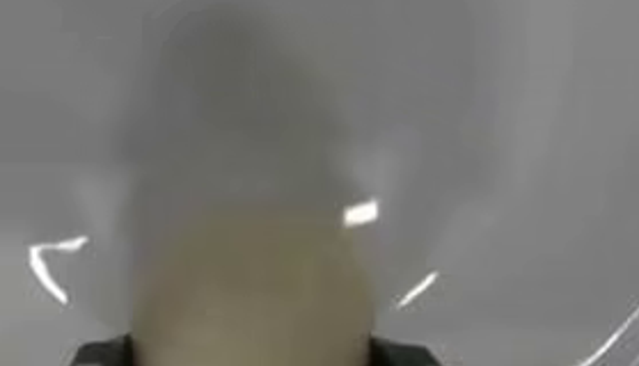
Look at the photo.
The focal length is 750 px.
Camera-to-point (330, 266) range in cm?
23.2 centimeters
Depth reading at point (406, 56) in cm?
24.1 centimeters
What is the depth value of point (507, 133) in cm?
25.1 centimeters
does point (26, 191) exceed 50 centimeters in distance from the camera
No
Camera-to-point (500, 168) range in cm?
25.3 centimeters
